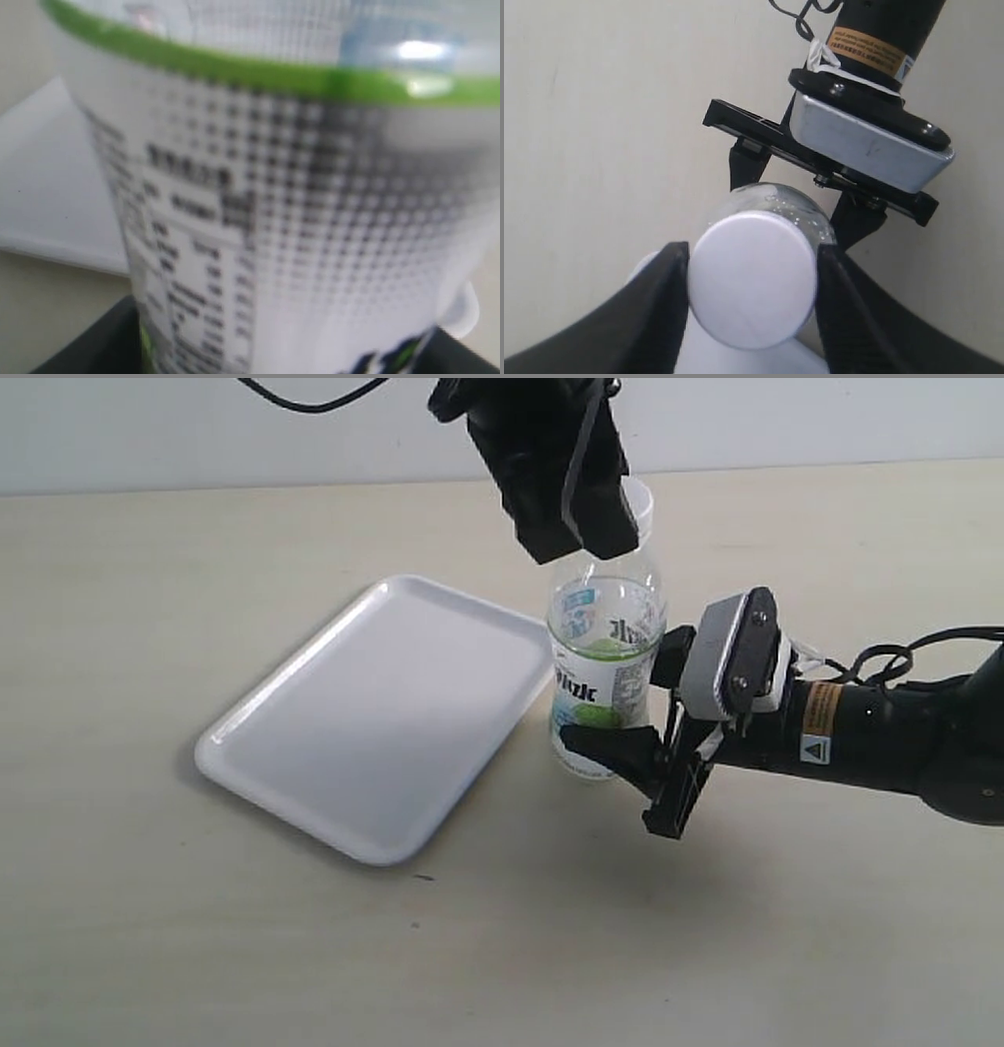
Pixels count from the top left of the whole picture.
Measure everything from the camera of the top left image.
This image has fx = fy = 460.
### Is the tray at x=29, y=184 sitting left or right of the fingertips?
left

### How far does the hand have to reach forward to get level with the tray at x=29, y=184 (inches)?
5

